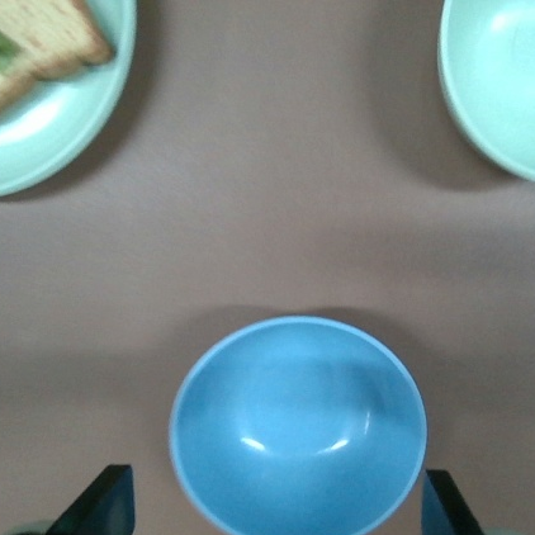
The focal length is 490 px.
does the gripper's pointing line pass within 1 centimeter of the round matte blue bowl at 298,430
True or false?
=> False
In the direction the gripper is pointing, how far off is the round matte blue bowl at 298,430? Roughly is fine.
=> 14 centimeters
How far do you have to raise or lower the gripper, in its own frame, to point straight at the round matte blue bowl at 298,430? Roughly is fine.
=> Down by 3 centimeters
